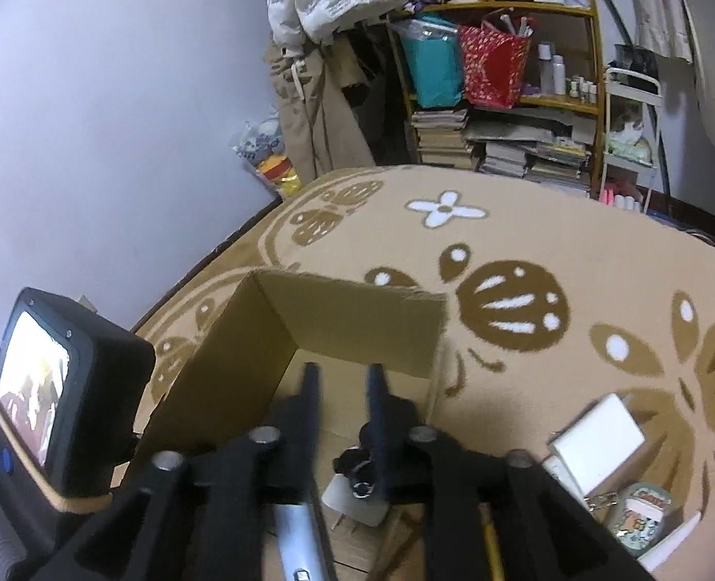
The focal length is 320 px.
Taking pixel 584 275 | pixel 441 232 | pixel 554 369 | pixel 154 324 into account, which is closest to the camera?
pixel 554 369

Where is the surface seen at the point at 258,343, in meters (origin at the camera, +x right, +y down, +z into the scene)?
(-0.078, 0.042, 0.244)

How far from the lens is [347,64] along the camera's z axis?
91.7cm

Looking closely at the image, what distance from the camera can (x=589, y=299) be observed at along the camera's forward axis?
26.3 cm

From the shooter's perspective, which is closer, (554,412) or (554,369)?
(554,412)

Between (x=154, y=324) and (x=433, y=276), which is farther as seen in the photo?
(x=154, y=324)

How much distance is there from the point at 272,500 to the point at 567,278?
33.7 cm

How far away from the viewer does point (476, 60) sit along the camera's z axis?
2.260 feet

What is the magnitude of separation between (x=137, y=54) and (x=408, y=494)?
51.56 inches

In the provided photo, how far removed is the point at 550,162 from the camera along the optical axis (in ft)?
2.915

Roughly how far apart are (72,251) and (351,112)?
3.622 feet

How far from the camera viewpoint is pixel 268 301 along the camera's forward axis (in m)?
0.248

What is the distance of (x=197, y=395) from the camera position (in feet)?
0.609

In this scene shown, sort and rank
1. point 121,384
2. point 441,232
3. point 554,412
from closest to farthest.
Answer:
point 121,384 → point 554,412 → point 441,232

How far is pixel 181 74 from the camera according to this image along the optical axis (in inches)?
32.95

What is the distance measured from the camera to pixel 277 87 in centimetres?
95.5

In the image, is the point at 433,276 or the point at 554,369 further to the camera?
the point at 433,276

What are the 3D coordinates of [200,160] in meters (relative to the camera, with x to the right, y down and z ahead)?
(-0.589, -0.496, 1.036)

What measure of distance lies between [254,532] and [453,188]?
483mm

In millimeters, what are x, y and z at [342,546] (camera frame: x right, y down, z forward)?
(-8, 183, 175)

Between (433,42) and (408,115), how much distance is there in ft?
1.042

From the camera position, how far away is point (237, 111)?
106.5 cm

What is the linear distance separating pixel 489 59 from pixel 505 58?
1.87 inches
